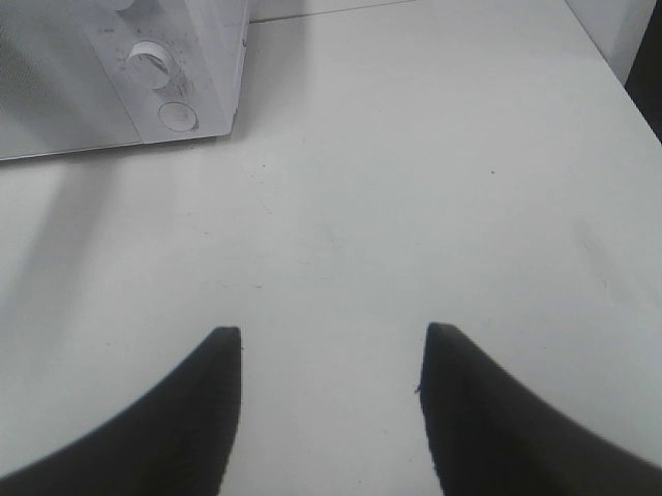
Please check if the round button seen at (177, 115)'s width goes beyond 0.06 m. Nope
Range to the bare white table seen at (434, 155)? 49.8 cm or so.
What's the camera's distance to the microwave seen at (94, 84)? The microwave seen at (94, 84) sits about 47.7 cm away.
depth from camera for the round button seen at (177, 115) The camera is 50.7 cm from the round button seen at (177, 115).
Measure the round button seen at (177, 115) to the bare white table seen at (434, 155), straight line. Approximately 25.3 cm.
